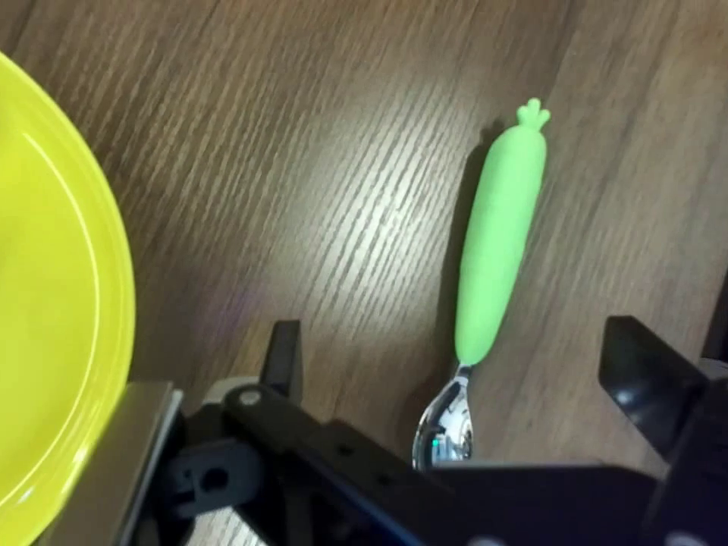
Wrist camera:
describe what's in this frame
A spoon with a green vegetable-shaped handle lies on a wood-grain surface near a yellow dish, with black gripper parts along the bottom.

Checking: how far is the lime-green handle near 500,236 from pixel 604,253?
0.054 meters.

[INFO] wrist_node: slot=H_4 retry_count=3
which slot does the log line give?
The slot is H_4.

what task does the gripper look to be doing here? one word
Picking

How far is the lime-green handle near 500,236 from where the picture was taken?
0.207 meters.

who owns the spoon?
Can't tell from a photo.

